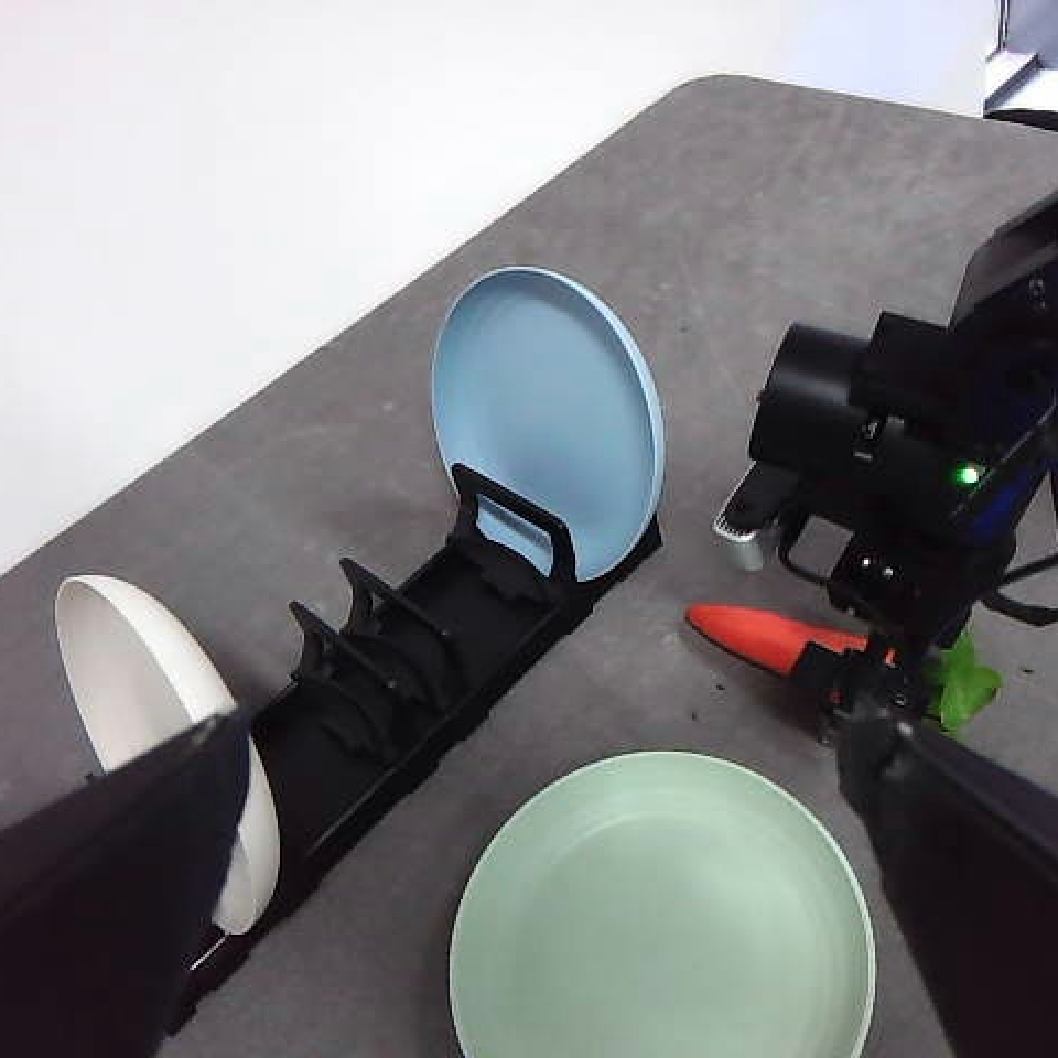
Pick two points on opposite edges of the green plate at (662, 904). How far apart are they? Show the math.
Physical size ≈ 19.5 cm
Opposite edges: (461, 904), (865, 904)
Apparent size = 865 - 461 = 404 px
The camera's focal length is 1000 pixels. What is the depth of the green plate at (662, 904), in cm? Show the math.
Distance = focal length × physical size / apparent size = 1000 × 19.5 / 404 = 48.3 cm
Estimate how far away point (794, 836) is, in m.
0.50
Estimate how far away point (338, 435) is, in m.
0.82
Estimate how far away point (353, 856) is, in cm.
56.6
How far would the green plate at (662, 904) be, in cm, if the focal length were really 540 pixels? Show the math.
Distance = focal length × physical size / apparent size = 540 × 19.5 / 404 = 26.1 cm
